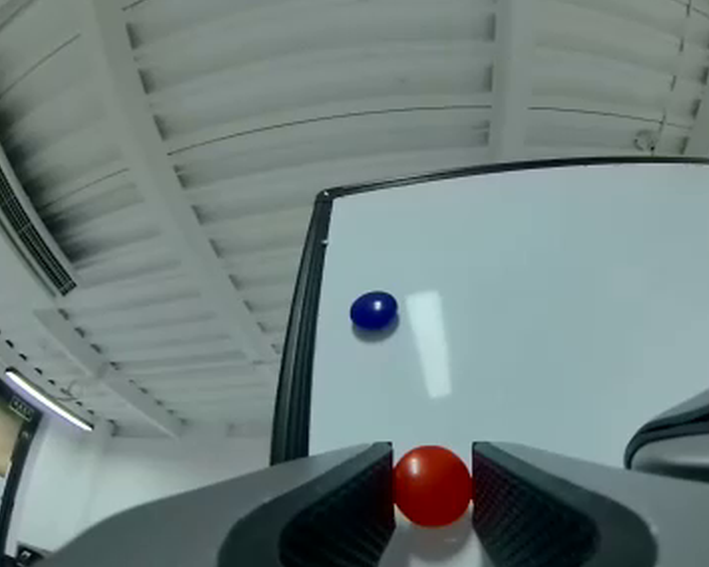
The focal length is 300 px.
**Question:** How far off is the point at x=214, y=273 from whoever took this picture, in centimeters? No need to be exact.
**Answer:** Approximately 178 cm.

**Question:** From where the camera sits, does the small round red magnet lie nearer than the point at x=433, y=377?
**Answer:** yes

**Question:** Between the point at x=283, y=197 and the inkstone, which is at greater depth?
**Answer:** This photo doesn't show any inkstone.

